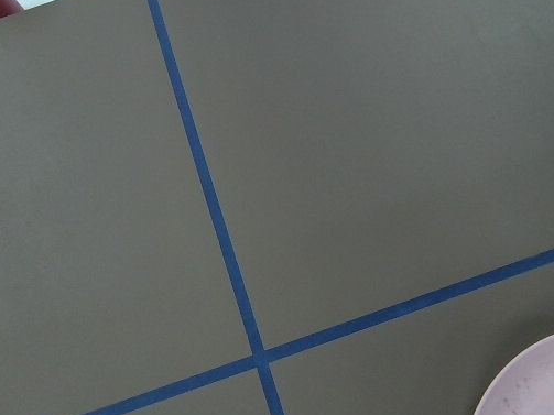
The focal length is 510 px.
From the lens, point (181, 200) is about 449 mm away.
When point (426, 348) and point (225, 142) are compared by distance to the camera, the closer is point (426, 348).
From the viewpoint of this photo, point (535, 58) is 453 mm away.
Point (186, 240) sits 439 mm from the camera.
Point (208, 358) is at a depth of 411 mm.
